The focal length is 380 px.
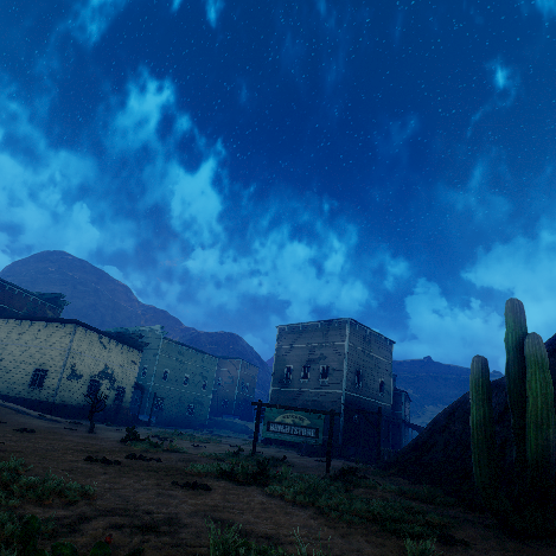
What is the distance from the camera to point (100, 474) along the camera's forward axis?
6.41m

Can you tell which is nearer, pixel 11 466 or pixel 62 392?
pixel 11 466

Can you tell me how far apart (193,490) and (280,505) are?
1554 mm

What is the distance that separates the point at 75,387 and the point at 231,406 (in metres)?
43.1

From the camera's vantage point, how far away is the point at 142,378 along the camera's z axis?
1940 inches

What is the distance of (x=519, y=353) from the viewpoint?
23.3 feet

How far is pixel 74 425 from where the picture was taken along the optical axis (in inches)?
725

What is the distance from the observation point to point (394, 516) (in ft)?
20.8

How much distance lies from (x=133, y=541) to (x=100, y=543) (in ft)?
3.40

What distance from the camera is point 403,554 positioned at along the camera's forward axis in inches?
173

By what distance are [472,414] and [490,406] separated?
0.34 meters

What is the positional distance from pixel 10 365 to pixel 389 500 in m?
31.9

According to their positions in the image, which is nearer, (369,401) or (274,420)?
(274,420)

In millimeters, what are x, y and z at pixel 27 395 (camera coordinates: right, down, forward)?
(-19184, 9089, 27327)

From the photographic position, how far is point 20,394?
27.5 metres

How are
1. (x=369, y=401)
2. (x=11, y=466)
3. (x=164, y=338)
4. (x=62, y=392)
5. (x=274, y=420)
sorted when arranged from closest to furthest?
(x=11, y=466), (x=274, y=420), (x=62, y=392), (x=369, y=401), (x=164, y=338)

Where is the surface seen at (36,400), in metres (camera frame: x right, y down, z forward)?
(-18.26, 9.31, 26.92)

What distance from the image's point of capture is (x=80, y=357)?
29.4m

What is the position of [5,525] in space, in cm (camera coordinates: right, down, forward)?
(-231, 211, 294)

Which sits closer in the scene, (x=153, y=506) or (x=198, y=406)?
(x=153, y=506)

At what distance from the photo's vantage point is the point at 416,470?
13.1 meters

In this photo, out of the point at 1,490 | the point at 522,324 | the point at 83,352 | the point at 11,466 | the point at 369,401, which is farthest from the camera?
the point at 369,401

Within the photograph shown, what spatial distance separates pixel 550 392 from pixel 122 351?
34766 mm
